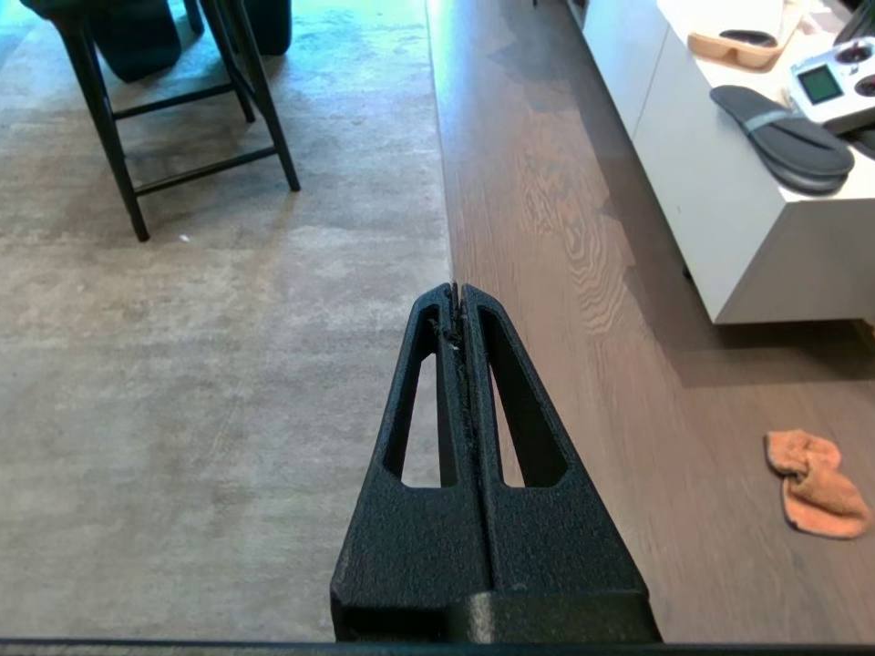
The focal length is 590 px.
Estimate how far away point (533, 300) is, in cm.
130.2
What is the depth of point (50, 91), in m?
1.898
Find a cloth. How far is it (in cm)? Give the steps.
Location: (815, 487)
Edge pixels: (782, 500), (839, 471)
Size in pixels = √((839 - 782)² + (500 - 471)²) = 64 px
Actual size ≈ 10.6 cm
Distance = focal length · actual size / size in pixels = 590 · 10.6 / 64 = 97.7 cm
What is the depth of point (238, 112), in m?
1.781
